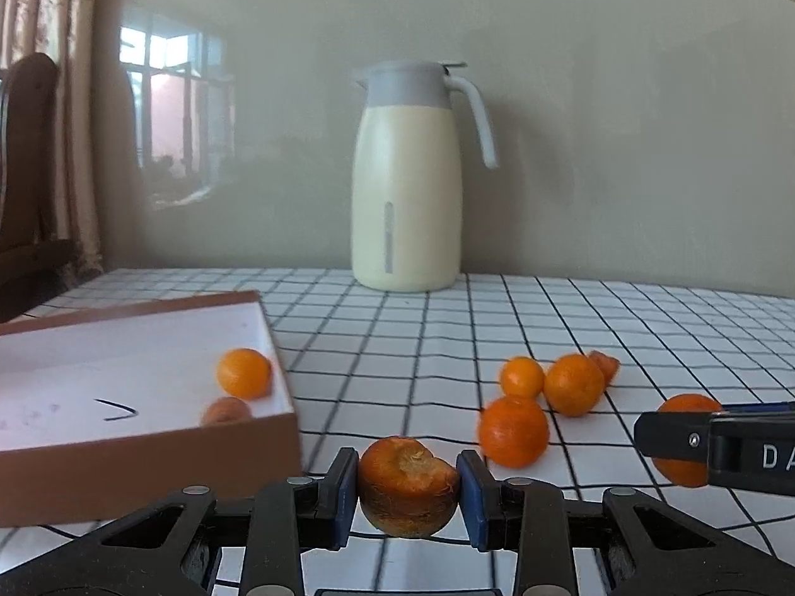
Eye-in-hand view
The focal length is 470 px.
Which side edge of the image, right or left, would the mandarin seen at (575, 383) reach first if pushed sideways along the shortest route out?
right
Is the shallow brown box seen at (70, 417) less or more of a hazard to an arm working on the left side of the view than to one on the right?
more
